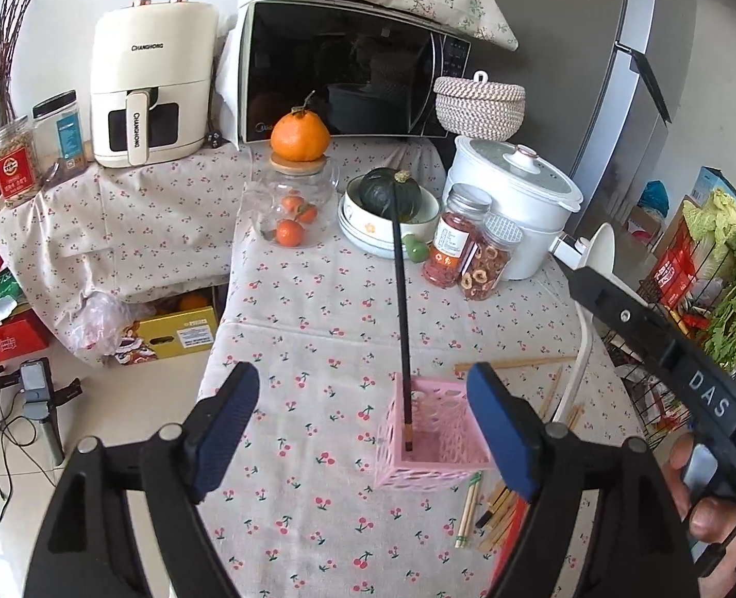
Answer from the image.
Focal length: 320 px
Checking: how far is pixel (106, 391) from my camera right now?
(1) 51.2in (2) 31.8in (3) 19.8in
3
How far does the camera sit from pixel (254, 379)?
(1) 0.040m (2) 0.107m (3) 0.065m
2
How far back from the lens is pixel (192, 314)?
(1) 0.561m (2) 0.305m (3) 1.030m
1
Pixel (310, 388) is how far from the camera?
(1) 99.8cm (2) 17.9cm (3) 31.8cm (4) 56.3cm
3
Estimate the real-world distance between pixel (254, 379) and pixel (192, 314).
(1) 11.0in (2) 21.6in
2
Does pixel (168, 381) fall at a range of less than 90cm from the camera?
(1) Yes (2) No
1
